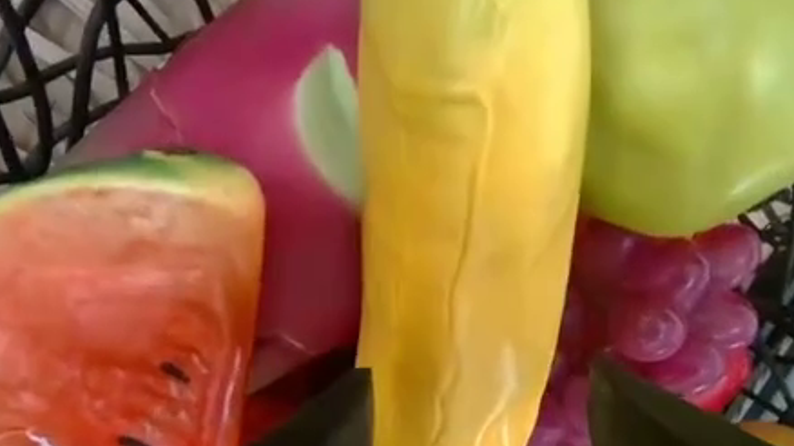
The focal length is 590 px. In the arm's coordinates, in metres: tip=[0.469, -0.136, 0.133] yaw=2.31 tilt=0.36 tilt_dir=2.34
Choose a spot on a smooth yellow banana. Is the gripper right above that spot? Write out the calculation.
Smooth yellow banana: at (461, 272)
Where the gripper would land: (478, 391)
Offset right in the picture ≈ -0.004 m
Offset up in the picture ≈ 0.024 m
Picture right, in the arm's axes = (cos(yaw), sin(yaw)) = (cos(2.31), sin(2.31)) = (-0.674, 0.739)
Picture up, in the arm's axes = (-sin(yaw), cos(yaw)) = (-0.739, -0.674)
Move = offset right × picture right + offset up × picture up = -0.004 × (-0.674, 0.739) + 0.024 × (-0.739, -0.674) = (-0.015, -0.019) m
Target = tip + move = (0.469, -0.136) + (-0.015, -0.019) = (0.454, -0.155) m
Distance to move = √((-0.015)² + (-0.019)²) = 0.024 m
Lined up (within 0.02 m)? 0.024 ≥ 0.02, so no
